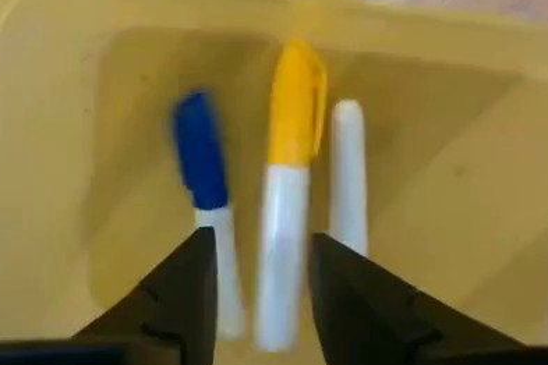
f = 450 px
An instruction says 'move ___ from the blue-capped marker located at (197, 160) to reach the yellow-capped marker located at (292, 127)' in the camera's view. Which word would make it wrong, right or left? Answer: left
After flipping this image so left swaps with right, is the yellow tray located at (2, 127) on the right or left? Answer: right
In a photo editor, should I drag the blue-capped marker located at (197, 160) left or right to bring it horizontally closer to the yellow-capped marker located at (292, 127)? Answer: right
